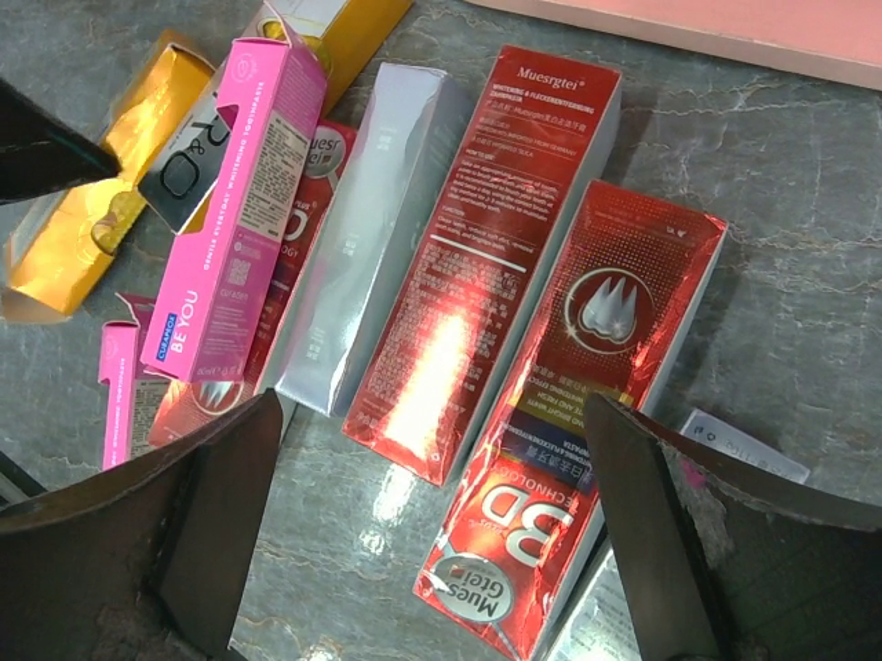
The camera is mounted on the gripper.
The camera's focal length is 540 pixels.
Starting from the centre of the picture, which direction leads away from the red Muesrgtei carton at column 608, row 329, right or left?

left

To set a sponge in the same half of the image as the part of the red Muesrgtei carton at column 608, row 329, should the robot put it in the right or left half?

right

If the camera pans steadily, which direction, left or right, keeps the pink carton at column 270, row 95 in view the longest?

left

